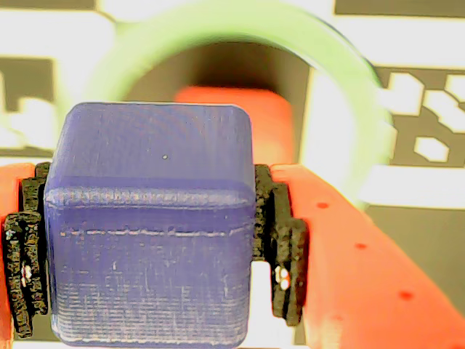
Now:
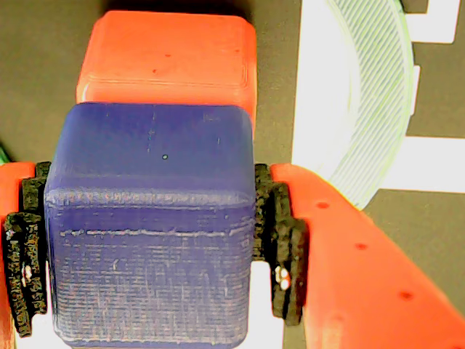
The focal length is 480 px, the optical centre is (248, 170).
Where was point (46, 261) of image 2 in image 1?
moved
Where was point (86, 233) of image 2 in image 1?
moved
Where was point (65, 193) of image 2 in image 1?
moved
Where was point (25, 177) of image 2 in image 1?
on the gripper
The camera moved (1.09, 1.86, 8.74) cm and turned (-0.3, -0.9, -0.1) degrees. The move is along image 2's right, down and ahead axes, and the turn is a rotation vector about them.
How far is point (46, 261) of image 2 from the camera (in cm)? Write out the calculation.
Same point in image 1: it moved, so can't triangulate
Depth ≈ 10.4 cm
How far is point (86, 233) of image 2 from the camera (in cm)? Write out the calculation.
Same point in image 1: it moved, so can't triangulate
Depth ≈ 10.1 cm
